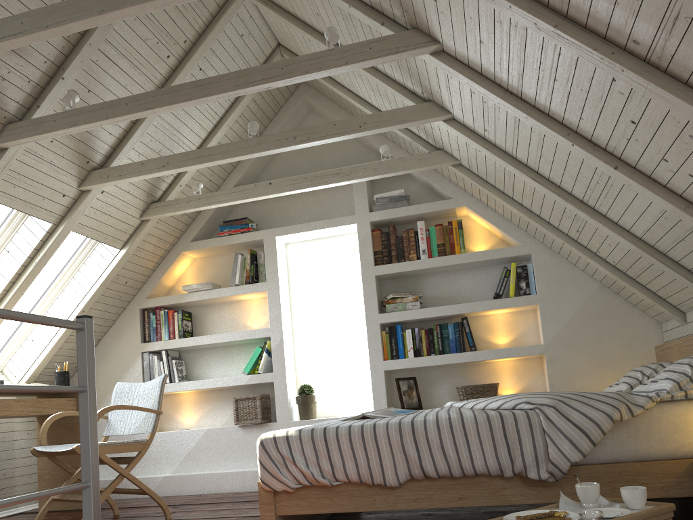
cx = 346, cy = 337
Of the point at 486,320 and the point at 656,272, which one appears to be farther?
the point at 486,320

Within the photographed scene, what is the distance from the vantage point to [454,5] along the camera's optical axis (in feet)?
6.53

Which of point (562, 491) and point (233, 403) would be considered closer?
point (562, 491)

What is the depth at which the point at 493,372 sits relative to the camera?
4.02 meters

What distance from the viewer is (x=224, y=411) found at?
14.7 feet

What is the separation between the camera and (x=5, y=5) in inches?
95.8

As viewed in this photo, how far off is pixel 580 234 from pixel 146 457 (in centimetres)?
330

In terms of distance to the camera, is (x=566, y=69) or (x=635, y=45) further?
(x=566, y=69)

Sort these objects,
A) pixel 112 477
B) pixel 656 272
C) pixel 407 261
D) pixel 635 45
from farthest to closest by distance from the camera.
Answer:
pixel 112 477 → pixel 407 261 → pixel 656 272 → pixel 635 45

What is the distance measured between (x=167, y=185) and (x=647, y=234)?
2.90m

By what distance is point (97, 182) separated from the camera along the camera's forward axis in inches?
132

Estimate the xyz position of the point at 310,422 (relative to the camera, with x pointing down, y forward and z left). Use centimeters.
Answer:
(59, 410, 24)

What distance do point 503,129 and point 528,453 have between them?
147cm

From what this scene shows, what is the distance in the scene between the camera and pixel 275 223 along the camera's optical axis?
14.8ft

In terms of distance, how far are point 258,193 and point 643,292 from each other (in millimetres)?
2324

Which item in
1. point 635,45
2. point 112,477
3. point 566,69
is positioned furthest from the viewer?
point 112,477

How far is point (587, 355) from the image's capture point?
370 centimetres

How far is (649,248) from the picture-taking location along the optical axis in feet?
8.72

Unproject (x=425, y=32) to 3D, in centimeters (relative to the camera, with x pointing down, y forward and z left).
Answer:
(-119, 232, -31)

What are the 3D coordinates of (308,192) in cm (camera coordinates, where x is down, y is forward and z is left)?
(-109, 446, 29)

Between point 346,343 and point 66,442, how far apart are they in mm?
2045

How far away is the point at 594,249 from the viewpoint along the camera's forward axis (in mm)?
3231

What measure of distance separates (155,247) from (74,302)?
677mm
